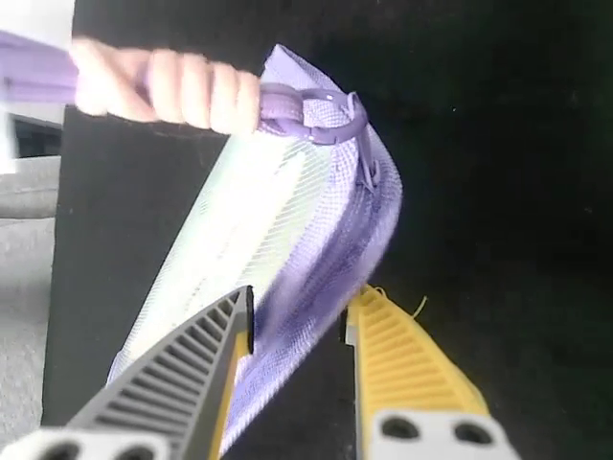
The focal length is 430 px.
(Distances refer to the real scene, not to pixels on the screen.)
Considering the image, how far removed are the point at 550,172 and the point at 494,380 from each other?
90 mm

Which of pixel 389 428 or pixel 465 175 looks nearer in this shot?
pixel 389 428

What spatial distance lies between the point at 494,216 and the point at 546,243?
2.5 cm

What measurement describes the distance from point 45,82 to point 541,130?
7.01 inches

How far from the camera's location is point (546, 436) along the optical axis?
0.554 feet

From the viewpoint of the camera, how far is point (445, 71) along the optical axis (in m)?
0.203

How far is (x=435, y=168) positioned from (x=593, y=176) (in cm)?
6.9

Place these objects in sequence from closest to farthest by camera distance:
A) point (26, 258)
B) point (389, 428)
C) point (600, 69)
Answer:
1. point (389, 428)
2. point (600, 69)
3. point (26, 258)

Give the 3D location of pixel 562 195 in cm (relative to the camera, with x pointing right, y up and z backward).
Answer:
(9.6, 1.3, -16.3)

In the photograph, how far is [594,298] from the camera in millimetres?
158

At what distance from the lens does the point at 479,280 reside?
0.633 ft

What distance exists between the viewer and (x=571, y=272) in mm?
164

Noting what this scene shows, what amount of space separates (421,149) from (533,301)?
8.6cm

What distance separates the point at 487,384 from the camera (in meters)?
0.189

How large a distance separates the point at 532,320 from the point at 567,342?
1.5cm

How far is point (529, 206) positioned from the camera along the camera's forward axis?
0.572ft

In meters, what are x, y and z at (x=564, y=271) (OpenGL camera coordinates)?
(0.098, -0.016, -0.165)

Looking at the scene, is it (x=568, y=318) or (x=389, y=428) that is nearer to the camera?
(x=389, y=428)

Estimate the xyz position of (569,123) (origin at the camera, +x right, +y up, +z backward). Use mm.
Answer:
(97, 40, -161)

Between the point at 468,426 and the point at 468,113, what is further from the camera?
the point at 468,113

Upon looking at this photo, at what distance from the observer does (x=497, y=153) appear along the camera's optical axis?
0.185 m

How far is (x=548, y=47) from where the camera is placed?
6.53 inches

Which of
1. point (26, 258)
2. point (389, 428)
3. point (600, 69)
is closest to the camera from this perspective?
point (389, 428)
